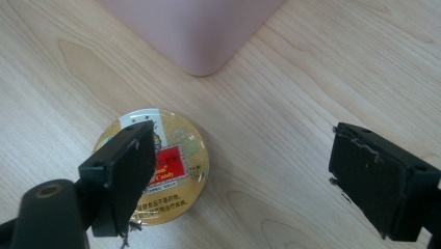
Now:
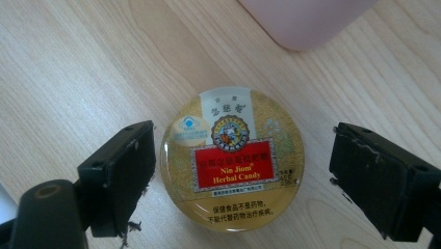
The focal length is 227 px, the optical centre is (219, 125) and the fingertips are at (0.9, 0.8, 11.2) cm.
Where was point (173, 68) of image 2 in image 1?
[104, 103]
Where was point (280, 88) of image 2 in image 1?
[193, 106]
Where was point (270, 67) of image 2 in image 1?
[184, 91]
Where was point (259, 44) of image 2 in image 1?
[173, 74]
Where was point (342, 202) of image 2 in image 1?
[258, 191]
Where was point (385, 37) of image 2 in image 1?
[270, 57]
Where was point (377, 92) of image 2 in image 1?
[271, 98]
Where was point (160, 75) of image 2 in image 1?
[94, 110]
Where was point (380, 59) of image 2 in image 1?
[269, 73]
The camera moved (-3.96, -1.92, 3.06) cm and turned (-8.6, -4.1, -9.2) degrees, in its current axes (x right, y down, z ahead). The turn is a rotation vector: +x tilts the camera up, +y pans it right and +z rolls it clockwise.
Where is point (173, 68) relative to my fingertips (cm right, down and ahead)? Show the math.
Same point in image 1: (104, 103)
Lens distortion: small
Without the rotation = (104, 103) rotated by (8.6, 4.1, 9.2) degrees = (128, 52)
Disparity in x = 128 - 173 = -45 px
Pixels from centre = 128 - 219 = -91 px
Depth = (focal length · move right - pixels from centre · move ahead) / disparity = (227 · (-3.96) - (-91) · 3.06) / (-45) = (-898.92 - (-278.46)) / (-45) = -620.46 / (-45) = 13.8 cm
Right of the camera = (x - centre x) · depth / focal length = (173 - 219) · 13.8 / 227 = -2.8 cm
Down from the camera = (y - centre y) · depth / focal length = (68 - 125) · 13.8 / 227 = -3.5 cm
Offset = (right, down, depth) - fingertips = (-2.8, -3.5, 13.8) - (0.9, 0.8, 11.2) = (-3.7, -4.3, 2.6) cm
If I closed now, would that point be between the fingertips? no
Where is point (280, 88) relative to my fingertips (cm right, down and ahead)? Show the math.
Same point in image 1: (193, 106)
Lens distortion: small
Without the rotation = (193, 106) rotated by (8.6, 4.1, 9.2) degrees = (215, 69)
Disparity in x = 215 - 280 = -65 px
Pixels from centre = 215 - 219 = -4 px
Depth = (focal length · move right - pixels from centre · move ahead) / disparity = (227 · (-3.96) - (-4) · 3.06) / (-65) = (-898.92 - (-12.24)) / (-65) = -886.68 / (-65) = 13.6 cm
Right of the camera = (x - centre x) · depth / focal length = (280 - 219) · 13.6 / 227 = 3.7 cm
Down from the camera = (y - centre y) · depth / focal length = (88 - 125) · 13.6 / 227 = -2.2 cm
Offset = (right, down, depth) - fingertips = (3.7, -2.2, 13.6) - (0.9, 0.8, 11.2) = (2.8, -3.0, 2.4) cm
If I closed now, would that point be between the fingertips? no
